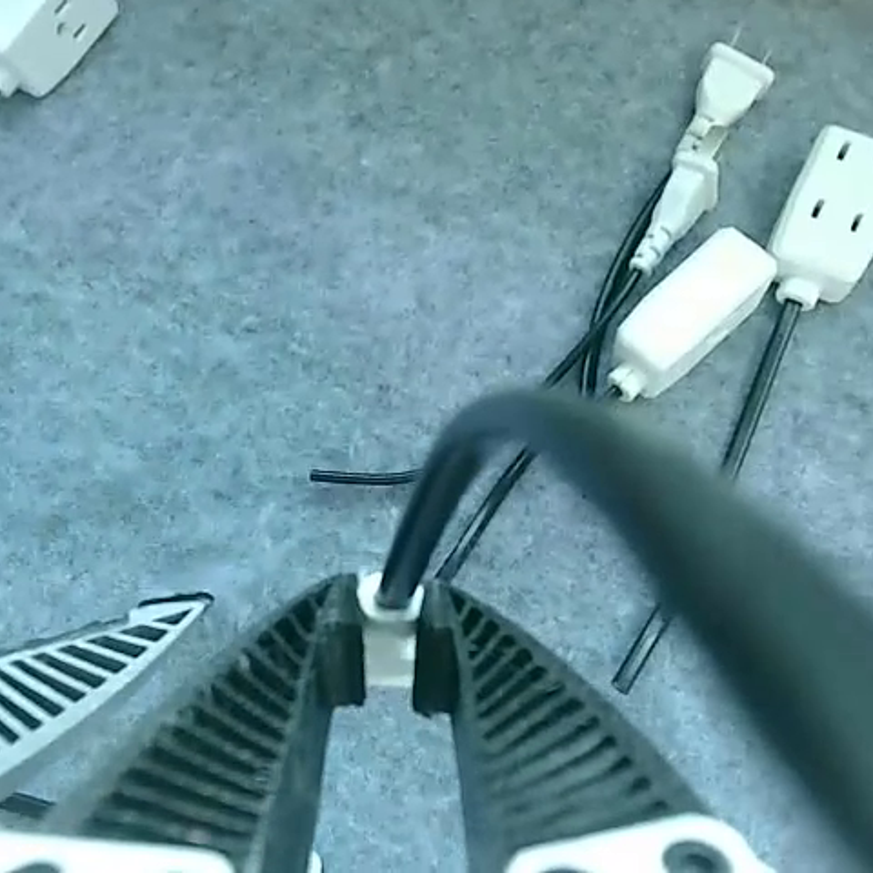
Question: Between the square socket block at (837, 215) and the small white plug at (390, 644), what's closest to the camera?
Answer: the small white plug

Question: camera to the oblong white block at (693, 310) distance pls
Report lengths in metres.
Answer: roughly 0.234 metres

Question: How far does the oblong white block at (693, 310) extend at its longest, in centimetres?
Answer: roughly 5.8 centimetres

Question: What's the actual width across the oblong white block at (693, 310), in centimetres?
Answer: roughly 2.5 centimetres

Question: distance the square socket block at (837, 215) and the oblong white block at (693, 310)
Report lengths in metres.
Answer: roughly 0.058 metres

